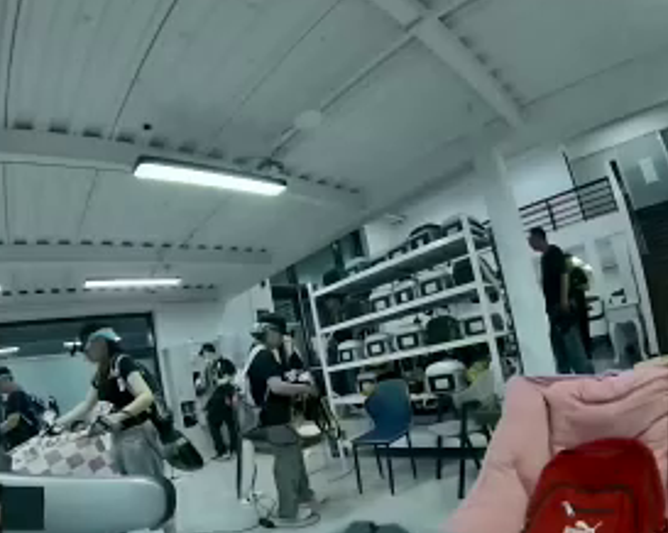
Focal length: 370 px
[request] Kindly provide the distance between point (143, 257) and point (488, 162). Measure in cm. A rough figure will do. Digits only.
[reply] 413
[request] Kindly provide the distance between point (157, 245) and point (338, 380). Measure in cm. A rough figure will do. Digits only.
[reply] 286
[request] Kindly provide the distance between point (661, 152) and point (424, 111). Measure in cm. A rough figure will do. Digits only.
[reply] 446
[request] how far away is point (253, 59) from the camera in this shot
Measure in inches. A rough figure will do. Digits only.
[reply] 90
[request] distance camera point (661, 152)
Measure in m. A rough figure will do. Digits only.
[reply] 4.53
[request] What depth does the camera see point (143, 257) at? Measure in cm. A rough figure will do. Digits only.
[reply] 457
